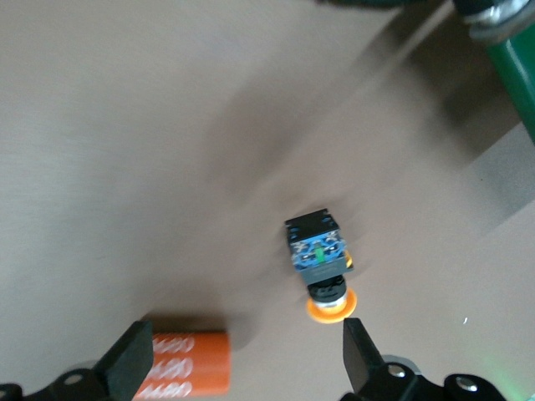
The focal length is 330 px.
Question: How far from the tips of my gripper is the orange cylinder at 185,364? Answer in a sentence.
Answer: The orange cylinder at 185,364 lies roughly 106 millimeters from the fingertips.

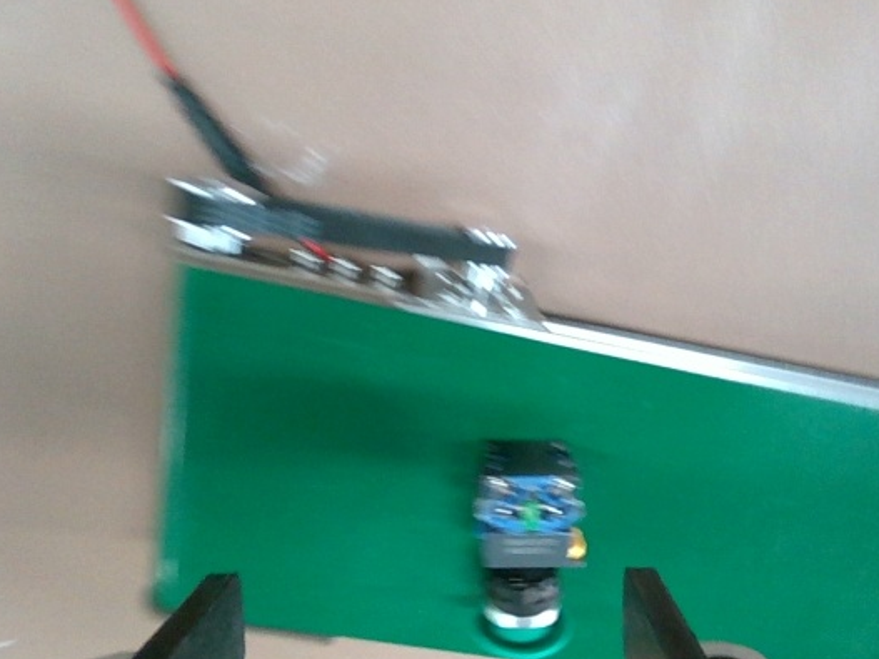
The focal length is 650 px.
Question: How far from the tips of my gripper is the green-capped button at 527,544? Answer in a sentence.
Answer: The green-capped button at 527,544 lies roughly 91 millimeters from the fingertips.

